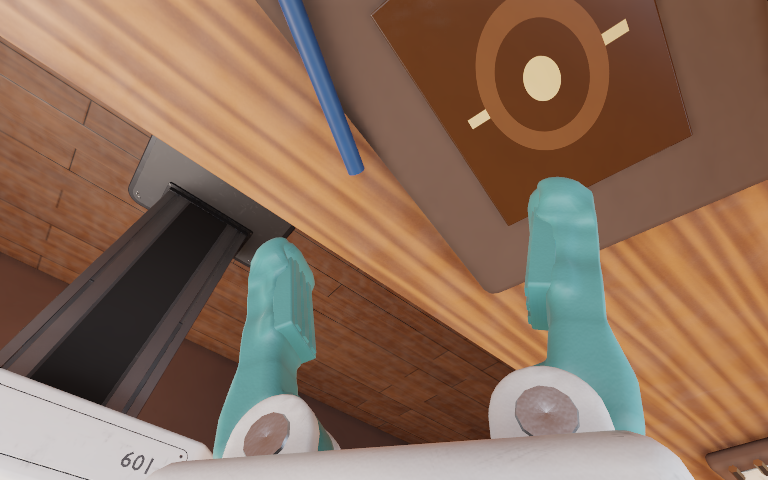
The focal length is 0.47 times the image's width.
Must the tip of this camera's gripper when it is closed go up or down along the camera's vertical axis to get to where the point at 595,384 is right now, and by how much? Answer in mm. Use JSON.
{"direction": "down", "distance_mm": 25}

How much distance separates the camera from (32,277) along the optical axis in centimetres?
150.7

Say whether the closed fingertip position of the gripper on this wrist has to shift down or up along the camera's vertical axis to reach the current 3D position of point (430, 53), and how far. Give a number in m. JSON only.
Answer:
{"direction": "up", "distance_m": 0.122}

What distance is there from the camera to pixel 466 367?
1756 mm

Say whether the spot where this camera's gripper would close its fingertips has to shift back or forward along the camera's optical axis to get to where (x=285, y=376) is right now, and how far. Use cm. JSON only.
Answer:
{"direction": "back", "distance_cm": 3.4}

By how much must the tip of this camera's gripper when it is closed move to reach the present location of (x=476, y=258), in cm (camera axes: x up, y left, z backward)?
(-1.9, -7.9, -23.0)

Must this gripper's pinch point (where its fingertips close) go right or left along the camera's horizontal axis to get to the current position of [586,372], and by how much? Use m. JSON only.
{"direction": "right", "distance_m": 0.026}

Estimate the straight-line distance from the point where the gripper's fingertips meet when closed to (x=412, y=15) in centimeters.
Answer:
17.9

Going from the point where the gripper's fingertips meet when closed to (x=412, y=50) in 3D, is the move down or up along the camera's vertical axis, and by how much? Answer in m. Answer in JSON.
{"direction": "up", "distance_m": 0.124}

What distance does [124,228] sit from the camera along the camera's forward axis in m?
1.374

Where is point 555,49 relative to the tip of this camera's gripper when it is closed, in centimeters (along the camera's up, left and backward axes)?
(12.2, -10.2, -11.8)

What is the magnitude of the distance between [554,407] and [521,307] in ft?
1.329

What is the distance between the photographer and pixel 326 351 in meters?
1.749

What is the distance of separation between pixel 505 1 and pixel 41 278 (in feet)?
6.530

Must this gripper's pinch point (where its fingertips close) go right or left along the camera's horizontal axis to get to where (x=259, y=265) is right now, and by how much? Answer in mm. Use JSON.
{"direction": "left", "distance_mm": 48}

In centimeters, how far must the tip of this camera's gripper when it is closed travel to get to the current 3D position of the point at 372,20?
18.3

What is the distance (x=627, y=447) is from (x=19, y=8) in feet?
1.415

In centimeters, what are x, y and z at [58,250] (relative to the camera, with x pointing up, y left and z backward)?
(-4.1, 127.9, -146.3)

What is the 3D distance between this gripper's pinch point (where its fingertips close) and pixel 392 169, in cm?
19.2

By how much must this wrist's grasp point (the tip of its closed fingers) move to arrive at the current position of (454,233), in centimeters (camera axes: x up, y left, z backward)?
(0.5, -5.5, -21.4)
